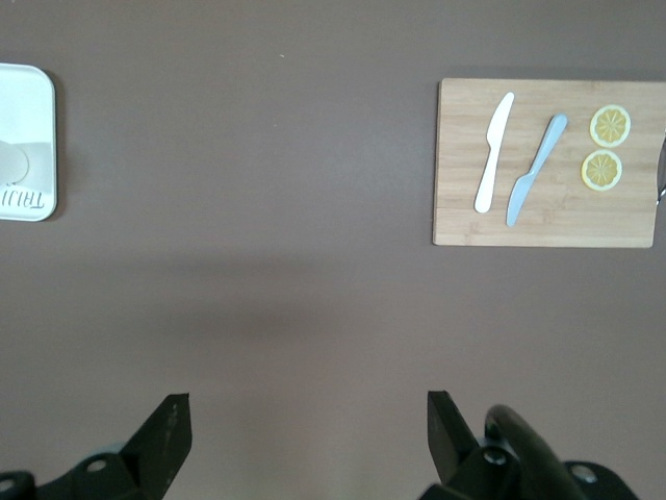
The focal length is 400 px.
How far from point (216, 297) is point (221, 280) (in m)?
0.027

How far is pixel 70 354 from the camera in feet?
2.066

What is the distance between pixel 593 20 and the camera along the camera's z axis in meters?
0.574

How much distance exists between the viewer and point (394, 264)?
61.5 centimetres

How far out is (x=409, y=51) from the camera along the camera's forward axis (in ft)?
1.897

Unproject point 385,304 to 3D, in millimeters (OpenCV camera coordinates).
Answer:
(77, 82, 623)

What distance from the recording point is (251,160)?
0.595 meters

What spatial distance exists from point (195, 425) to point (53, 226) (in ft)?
1.242

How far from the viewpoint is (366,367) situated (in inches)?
24.99

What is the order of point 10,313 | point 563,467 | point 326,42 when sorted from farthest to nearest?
point 10,313 > point 326,42 > point 563,467

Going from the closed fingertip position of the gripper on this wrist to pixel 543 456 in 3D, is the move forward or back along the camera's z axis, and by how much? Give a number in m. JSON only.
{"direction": "back", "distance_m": 0.070}

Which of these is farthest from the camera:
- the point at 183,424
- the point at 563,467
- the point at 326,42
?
the point at 326,42

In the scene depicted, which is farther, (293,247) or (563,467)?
(293,247)

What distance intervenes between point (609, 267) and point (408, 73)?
0.427 meters

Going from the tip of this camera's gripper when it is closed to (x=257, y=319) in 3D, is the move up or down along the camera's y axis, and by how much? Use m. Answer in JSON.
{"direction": "down", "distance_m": 0.045}

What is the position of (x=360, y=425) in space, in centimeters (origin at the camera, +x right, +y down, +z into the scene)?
(4.1, 28.0, 64.7)

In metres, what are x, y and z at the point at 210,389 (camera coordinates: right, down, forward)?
(-0.198, 0.218, 0.637)

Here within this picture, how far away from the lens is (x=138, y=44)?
0.574 m

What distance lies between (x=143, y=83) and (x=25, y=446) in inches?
23.83

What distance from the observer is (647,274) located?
61.9cm

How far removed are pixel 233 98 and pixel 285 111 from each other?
0.078 metres

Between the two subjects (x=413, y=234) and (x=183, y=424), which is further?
(x=413, y=234)

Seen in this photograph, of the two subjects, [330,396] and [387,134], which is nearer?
[387,134]

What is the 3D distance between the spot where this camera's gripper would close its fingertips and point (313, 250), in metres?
0.453

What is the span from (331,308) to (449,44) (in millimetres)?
426

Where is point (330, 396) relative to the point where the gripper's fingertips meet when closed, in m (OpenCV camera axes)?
(0.003, 0.170, 0.476)

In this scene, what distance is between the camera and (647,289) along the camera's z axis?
0.622 meters
